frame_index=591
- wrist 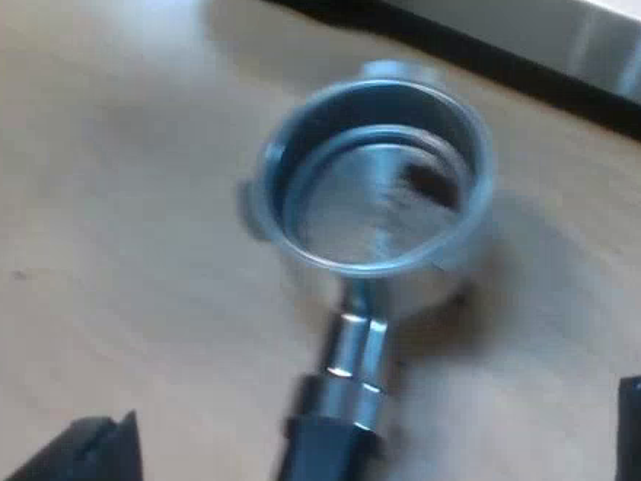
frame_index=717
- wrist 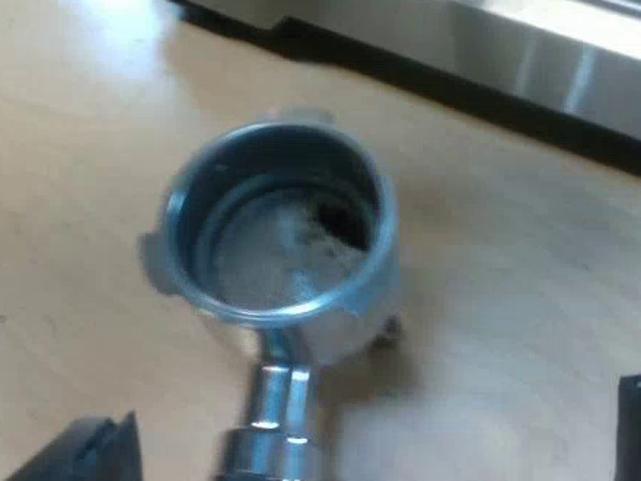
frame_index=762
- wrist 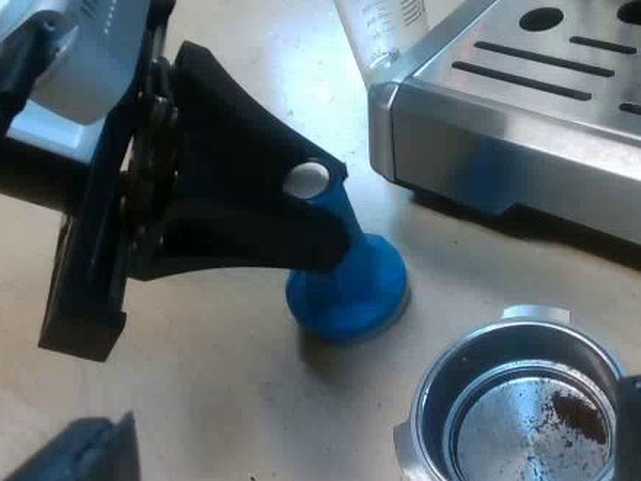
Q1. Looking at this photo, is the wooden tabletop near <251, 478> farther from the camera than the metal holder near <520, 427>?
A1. yep

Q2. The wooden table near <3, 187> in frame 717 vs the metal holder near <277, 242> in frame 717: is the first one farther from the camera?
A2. yep

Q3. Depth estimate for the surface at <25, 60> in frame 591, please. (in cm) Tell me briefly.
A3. About 36.3 centimeters from the camera.

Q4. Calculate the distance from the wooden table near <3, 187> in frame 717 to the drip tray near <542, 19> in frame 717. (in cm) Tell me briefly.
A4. Straight line: 19.9 centimeters.

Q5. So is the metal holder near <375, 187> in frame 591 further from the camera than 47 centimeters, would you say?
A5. nope

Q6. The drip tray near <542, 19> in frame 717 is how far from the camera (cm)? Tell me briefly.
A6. Looks like 26.7 centimeters.

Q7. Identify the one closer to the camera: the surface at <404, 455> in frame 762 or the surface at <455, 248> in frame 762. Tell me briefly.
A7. Should be the surface at <404, 455> in frame 762.

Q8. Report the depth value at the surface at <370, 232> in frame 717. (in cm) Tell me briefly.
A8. Somewhere near 22.8 centimeters.

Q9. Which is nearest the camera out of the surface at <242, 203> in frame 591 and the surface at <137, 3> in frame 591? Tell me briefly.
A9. The surface at <242, 203> in frame 591 is closer.

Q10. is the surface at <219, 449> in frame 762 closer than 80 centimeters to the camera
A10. yep

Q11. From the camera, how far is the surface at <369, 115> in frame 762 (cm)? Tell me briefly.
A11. Roughly 39.0 centimeters.

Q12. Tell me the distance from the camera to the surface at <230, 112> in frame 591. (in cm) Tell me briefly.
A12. Its depth is about 33.0 centimeters.

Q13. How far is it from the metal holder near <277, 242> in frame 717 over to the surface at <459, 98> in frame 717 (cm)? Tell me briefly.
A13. I get 12.1 centimeters.

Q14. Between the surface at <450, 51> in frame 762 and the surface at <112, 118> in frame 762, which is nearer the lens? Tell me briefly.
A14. Closer: the surface at <112, 118> in frame 762

